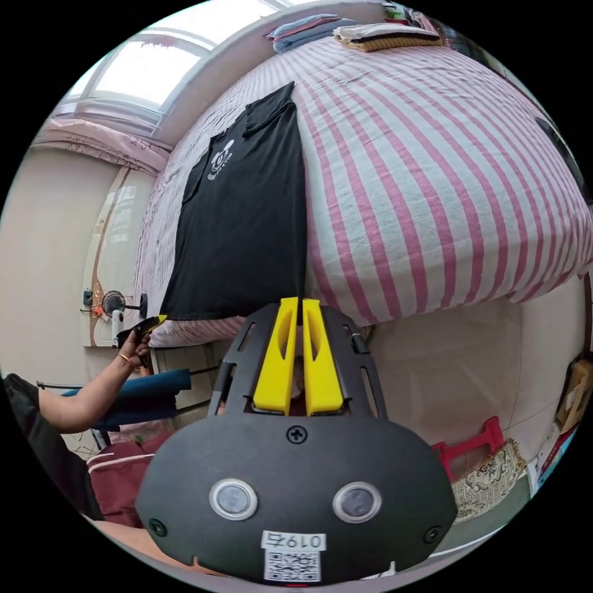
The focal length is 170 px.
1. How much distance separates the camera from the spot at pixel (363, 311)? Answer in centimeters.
25.9 cm
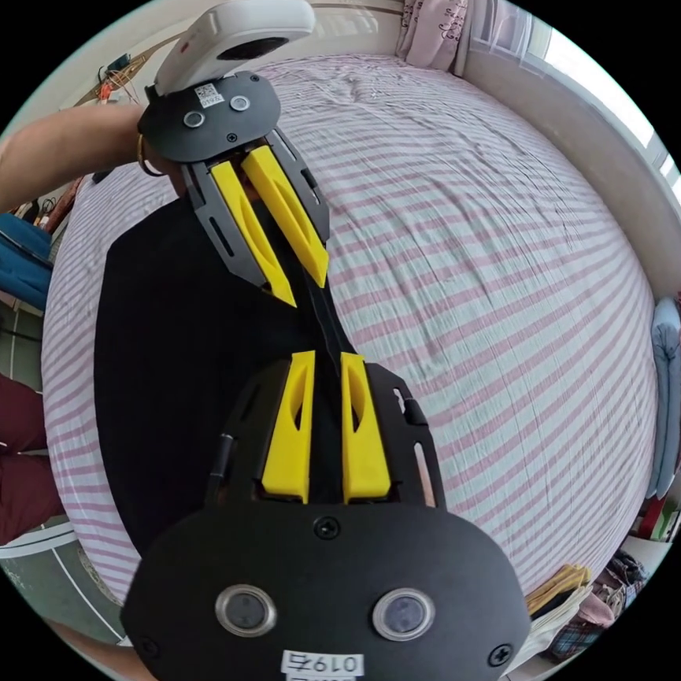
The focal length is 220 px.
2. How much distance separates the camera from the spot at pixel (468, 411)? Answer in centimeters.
24.1 cm
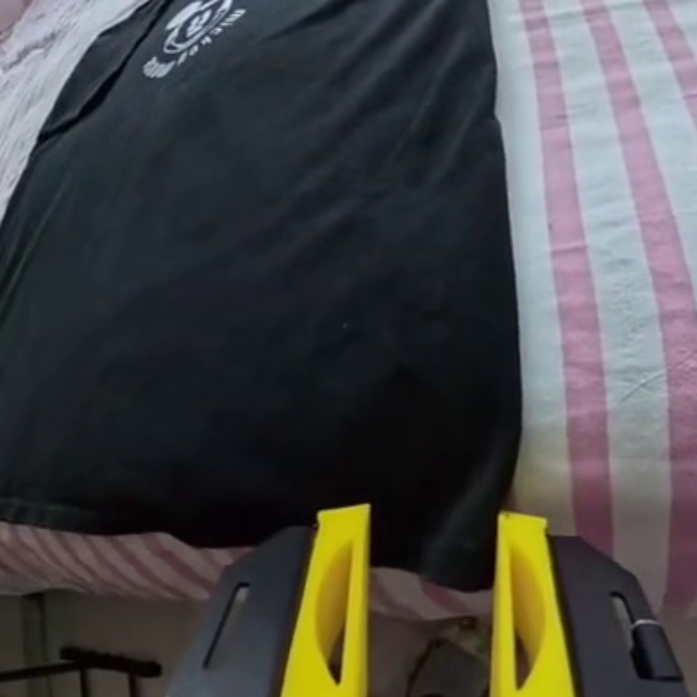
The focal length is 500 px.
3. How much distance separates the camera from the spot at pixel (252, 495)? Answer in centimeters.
26.6 cm
